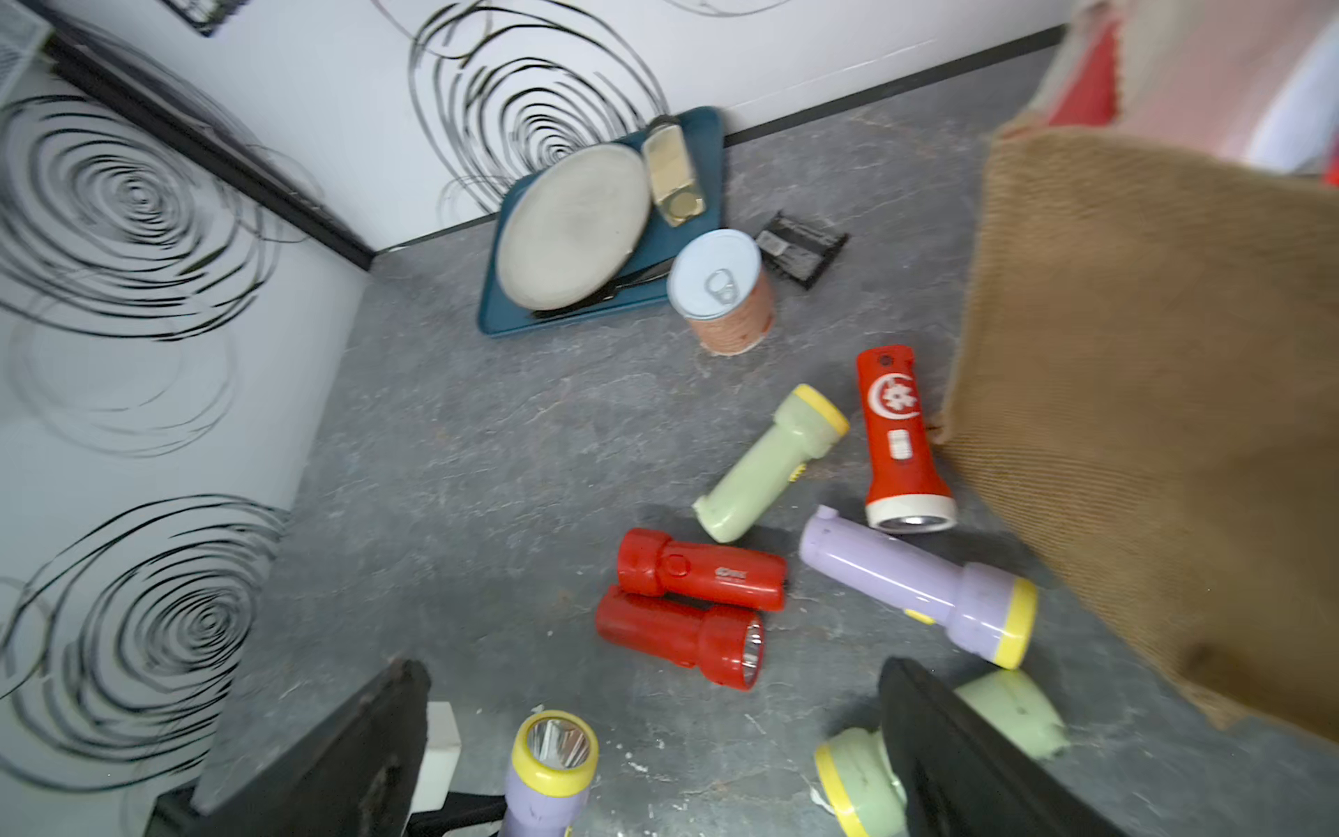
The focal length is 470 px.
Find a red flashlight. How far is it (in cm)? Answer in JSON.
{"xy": [713, 640], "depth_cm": 30.2}
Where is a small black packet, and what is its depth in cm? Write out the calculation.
Location: (797, 248)
Endpoints: (765, 226), (830, 263)
Size in pixels = √((830 − 765)² + (263 − 226)²) = 75 px
Real size ≈ 6.6 cm
Distance from the camera = focal length × real size ÷ size in pixels = 470 × 6.6 ÷ 75 = 41.4 cm
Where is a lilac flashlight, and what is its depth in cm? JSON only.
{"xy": [978, 600], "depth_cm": 24.7}
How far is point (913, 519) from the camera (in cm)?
28.8
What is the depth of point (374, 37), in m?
0.494
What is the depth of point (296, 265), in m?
0.716
